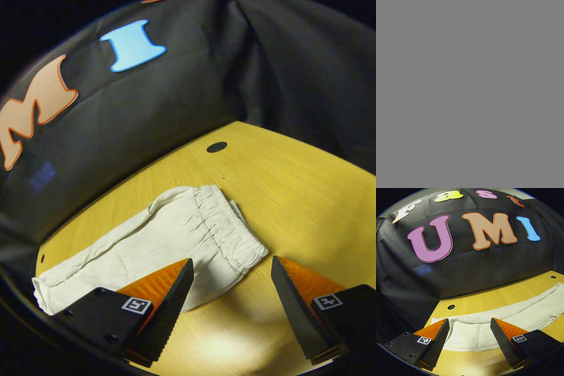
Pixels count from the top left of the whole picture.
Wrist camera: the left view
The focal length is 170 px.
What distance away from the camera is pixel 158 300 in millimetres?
81

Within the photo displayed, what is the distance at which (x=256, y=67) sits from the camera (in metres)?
0.40

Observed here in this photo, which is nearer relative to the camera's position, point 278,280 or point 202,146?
point 278,280

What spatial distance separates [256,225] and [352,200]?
141 millimetres

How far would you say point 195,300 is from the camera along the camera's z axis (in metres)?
0.14

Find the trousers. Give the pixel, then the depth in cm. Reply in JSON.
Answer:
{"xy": [155, 245], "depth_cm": 23.0}

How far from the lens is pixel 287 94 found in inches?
17.37

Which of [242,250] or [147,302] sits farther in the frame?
[242,250]

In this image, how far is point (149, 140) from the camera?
1.580 ft

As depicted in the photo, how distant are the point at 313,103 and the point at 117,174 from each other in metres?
0.71

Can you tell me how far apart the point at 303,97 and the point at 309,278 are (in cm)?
62.0

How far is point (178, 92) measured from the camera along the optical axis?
1.357 ft

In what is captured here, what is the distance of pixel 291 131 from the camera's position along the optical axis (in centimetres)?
52.3

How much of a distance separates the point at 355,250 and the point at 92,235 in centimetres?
49.4

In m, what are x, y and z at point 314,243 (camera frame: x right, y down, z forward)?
(0.133, 0.070, 0.133)

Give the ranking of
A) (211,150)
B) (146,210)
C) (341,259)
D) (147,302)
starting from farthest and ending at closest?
(211,150)
(146,210)
(341,259)
(147,302)

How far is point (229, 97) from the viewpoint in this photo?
455 millimetres

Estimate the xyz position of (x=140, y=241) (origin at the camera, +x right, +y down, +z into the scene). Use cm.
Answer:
(-8.0, 9.4, 24.7)

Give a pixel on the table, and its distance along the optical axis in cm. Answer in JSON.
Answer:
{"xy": [339, 198], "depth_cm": 15.2}
